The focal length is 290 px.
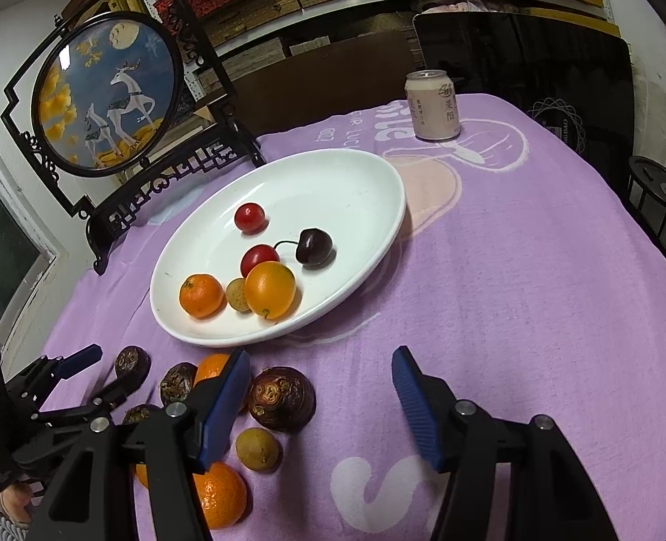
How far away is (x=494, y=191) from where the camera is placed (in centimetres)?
22.5

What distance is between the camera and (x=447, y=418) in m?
0.07

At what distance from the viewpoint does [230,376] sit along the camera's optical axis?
0.10 metres

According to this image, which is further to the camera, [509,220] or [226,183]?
[226,183]

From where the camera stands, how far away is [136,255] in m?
0.40

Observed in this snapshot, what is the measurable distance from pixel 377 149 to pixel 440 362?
11.79 inches

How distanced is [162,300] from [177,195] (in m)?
0.34

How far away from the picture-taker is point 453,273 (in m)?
0.18

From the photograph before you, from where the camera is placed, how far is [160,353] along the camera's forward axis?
22.2 centimetres

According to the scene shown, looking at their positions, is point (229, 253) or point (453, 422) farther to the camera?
point (229, 253)

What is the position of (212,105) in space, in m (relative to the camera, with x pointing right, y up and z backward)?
(-0.198, 0.278, -0.391)

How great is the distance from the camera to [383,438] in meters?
0.13

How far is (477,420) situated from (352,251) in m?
0.17

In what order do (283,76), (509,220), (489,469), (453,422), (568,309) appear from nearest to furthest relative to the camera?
(489,469), (453,422), (568,309), (509,220), (283,76)

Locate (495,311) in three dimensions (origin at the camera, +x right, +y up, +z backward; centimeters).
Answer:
(10.0, -2.4, -15.5)

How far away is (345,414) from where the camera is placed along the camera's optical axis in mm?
147

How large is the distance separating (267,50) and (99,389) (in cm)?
118.3
